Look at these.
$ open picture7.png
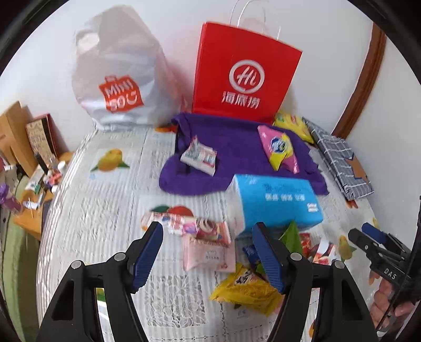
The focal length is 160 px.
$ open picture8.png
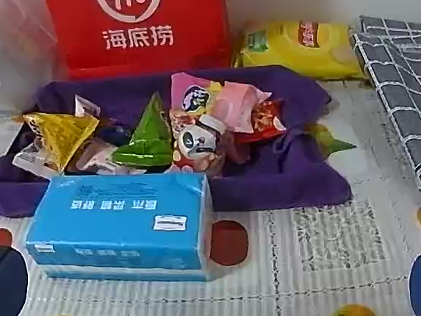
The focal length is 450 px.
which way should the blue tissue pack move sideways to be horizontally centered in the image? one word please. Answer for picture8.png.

Right

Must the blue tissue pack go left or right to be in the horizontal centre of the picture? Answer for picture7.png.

Left

